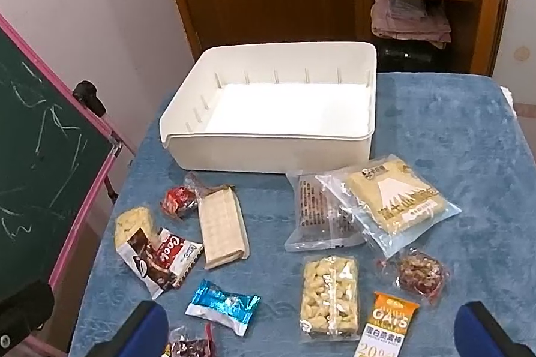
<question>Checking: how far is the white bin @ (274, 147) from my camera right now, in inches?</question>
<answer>18.9 inches</answer>
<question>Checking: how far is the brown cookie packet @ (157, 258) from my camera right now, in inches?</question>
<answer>17.0 inches</answer>
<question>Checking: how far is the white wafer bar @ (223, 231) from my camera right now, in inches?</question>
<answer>18.4 inches</answer>
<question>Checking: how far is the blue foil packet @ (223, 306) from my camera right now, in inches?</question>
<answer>15.8 inches</answer>
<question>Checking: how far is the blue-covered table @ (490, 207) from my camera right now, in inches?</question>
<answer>18.1 inches</answer>
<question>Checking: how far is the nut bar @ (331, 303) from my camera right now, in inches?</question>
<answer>14.8 inches</answer>
